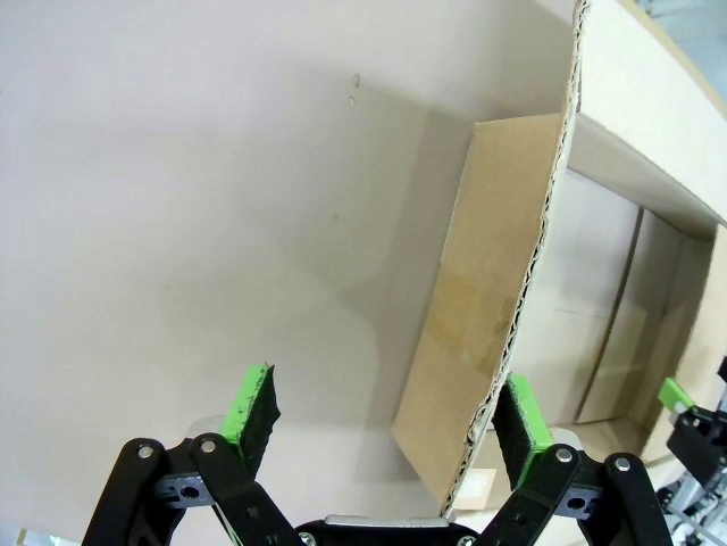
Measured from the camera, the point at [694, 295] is 373 mm away.
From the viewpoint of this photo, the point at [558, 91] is 302 mm away.
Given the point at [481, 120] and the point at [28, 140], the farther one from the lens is the point at [481, 120].
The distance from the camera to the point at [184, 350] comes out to 258 mm.
